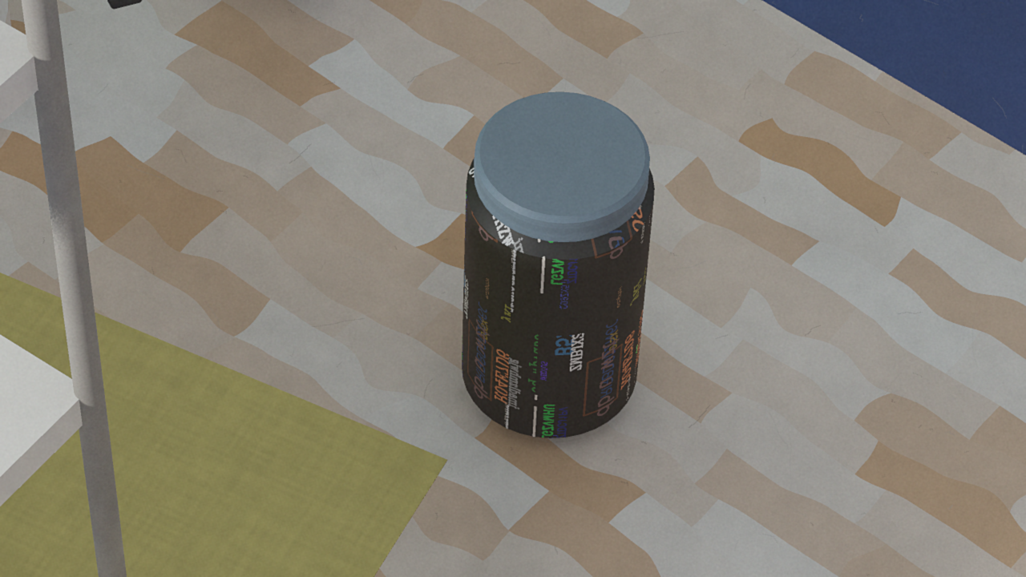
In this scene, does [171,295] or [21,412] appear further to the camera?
[171,295]

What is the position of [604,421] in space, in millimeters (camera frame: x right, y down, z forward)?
(38, 55, 1293)

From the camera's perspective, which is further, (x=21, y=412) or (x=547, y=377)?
(x=547, y=377)

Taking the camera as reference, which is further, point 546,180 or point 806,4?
point 806,4

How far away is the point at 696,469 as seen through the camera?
4.230 ft

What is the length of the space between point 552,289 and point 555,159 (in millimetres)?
51

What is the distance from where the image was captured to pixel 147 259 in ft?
4.434

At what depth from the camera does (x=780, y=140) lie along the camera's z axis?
1.405m

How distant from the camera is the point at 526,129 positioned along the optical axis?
121.5cm

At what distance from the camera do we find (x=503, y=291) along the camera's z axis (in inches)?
48.27

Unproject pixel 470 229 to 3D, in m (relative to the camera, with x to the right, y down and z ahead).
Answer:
(-0.016, -0.023, 1.224)

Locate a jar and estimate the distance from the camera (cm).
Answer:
(555,264), 120.2 cm

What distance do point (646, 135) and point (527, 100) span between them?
18.8 cm

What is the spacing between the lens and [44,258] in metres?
1.350

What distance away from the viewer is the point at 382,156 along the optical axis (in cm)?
139.2

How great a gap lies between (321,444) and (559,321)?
0.126 m

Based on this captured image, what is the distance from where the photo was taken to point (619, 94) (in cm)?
142.0

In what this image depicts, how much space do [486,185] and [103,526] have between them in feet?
0.650
